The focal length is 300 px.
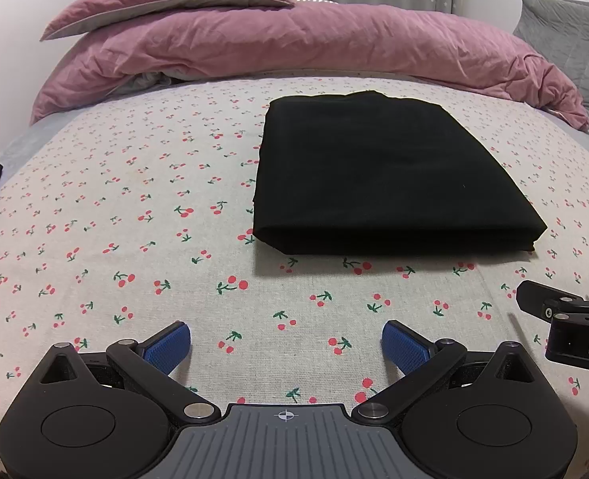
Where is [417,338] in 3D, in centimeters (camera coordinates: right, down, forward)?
(4.7, 3.8, 10.2)

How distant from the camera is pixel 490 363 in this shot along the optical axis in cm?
6.9

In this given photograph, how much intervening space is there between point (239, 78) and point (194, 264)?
50.5 cm

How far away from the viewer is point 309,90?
46.5 cm

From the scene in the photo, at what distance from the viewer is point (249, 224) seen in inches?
8.45

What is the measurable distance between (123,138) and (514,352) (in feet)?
1.505

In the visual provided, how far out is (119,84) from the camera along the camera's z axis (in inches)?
21.03

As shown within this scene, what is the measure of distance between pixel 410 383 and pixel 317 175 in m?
0.168

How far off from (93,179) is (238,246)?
218 millimetres

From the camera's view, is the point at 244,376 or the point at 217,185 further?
the point at 217,185

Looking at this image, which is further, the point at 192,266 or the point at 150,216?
the point at 150,216

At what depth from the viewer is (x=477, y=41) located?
0.530 meters

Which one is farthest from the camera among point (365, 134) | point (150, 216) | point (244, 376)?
point (365, 134)

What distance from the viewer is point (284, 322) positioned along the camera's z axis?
6.15 inches

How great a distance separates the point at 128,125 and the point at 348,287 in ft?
1.393

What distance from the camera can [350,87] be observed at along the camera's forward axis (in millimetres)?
490

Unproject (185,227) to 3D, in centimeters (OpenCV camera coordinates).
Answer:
(-8.2, -0.9, 21.4)

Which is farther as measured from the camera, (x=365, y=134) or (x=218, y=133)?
(x=218, y=133)

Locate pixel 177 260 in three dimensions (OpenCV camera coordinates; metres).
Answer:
(-0.079, 0.014, 0.189)

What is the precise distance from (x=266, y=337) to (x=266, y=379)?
0.078 feet

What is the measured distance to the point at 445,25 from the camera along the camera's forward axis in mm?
530

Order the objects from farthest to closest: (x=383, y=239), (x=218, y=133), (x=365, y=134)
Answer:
(x=218, y=133), (x=365, y=134), (x=383, y=239)

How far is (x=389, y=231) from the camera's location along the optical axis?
17.5cm
